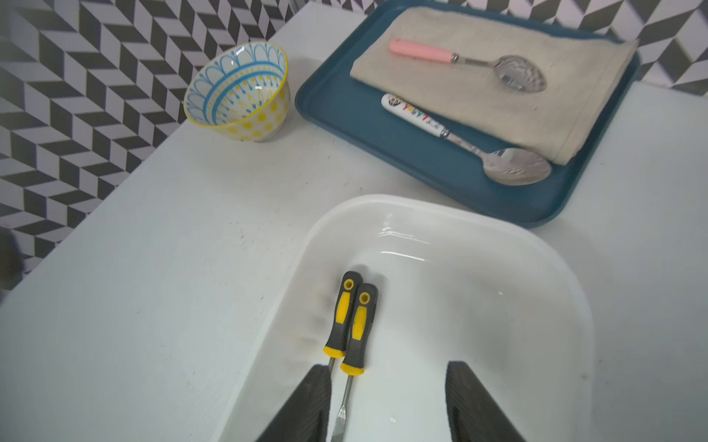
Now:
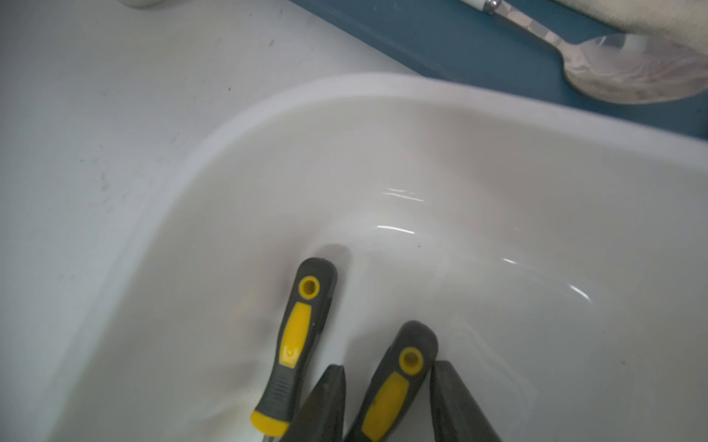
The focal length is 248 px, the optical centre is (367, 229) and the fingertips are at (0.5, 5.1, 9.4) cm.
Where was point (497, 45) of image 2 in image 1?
[448, 155]
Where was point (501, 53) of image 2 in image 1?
[449, 159]
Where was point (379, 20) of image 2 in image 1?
[385, 145]
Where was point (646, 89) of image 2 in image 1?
[521, 177]
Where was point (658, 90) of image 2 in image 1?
[526, 178]
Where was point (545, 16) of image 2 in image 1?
[473, 138]
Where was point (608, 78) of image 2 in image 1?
[504, 172]
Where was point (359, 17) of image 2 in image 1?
[375, 143]
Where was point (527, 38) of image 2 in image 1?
[463, 151]
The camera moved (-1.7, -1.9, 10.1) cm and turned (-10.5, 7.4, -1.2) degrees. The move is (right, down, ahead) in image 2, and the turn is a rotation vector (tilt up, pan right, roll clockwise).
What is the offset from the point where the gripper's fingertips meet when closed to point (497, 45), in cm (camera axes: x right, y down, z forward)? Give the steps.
Same point in image 1: (448, 155)
Lens distortion: small
Without the rotation = (448, 155) rotated by (10.5, -7.4, 1.2) degrees = (420, 107)
Shift in x = 420 - 497 = -77 px
Pixels from centre = 420 - 367 = 53 px
Depth = (focal length × move right - pixels from centre × move ahead) / shift = (248 × (-1.7) - 53 × 10.1) / (-77) = (-421.6 - 535.3) / (-77) = -956.9 / (-77) = 12.4 cm
Right of the camera ≈ 6.5 cm
Down from the camera ≈ -8.6 cm
From the fingertips = (right, down, depth) - fingertips = (6.5, -8.6, 12.4) - (0.5, 5.1, 9.4) = (6.0, -13.7, 3.0) cm
Between the fingers? no
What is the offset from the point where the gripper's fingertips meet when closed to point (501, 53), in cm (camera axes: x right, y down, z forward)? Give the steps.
Same point in image 1: (449, 159)
Lens distortion: small
Without the rotation = (449, 159) rotated by (10.5, -7.4, 1.2) degrees = (421, 112)
Shift in x = 421 - 501 = -80 px
Pixels from centre = 421 - 367 = 54 px
Depth = (focal length × move right - pixels from centre × move ahead) / shift = (248 × (-1.7) - 54 × 10.1) / (-80) = (-421.6 - 545.4) / (-80) = -967 / (-80) = 12.1 cm
Right of the camera ≈ 6.5 cm
Down from the camera ≈ -8.1 cm
From the fingertips = (right, down, depth) - fingertips = (6.5, -8.1, 12.1) - (0.5, 5.1, 9.4) = (6.0, -13.2, 2.7) cm
Between the fingers? no
